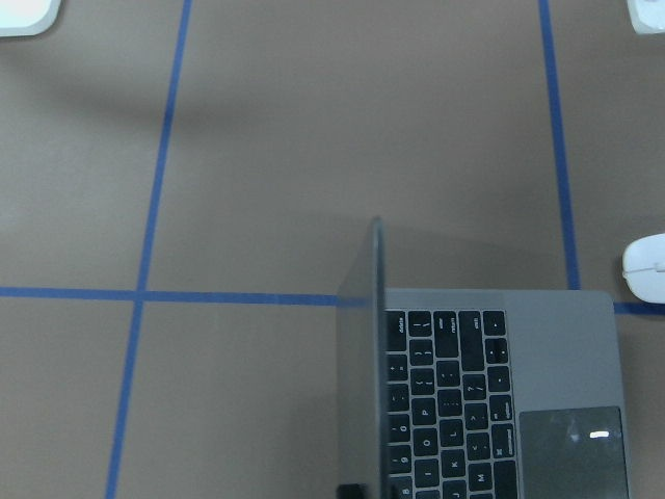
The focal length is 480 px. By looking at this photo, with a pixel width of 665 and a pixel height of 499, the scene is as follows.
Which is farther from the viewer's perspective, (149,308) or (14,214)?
(14,214)

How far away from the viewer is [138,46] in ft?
1.84

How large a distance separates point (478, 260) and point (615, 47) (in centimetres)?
25.8

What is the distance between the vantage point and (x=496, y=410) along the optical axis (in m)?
0.33

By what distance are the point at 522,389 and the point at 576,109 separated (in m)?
0.28

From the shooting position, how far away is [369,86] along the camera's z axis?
0.50 metres

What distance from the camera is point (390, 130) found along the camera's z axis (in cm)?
48.0

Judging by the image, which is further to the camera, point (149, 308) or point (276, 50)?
point (276, 50)

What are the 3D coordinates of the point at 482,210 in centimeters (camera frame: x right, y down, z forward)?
(13.8, -3.8, 44.3)

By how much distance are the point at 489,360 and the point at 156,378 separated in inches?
11.50

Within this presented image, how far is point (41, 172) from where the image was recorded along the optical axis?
52.7cm

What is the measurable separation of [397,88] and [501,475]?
36.2 cm

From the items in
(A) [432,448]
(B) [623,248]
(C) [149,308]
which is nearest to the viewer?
(A) [432,448]

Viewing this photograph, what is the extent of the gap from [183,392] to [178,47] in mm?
380

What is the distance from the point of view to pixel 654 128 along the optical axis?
0.44m

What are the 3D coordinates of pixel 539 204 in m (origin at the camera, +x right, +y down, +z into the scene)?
(0.188, -0.043, 0.437)

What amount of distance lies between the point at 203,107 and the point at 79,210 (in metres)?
0.17

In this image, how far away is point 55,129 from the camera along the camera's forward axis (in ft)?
1.78

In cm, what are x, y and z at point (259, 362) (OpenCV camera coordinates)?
(-6.5, 9.9, 43.1)

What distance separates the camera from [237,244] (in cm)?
46.6

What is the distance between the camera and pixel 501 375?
1.102 ft

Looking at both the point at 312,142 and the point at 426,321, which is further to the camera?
the point at 312,142

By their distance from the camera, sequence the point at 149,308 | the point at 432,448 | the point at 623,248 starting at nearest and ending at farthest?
the point at 432,448, the point at 623,248, the point at 149,308
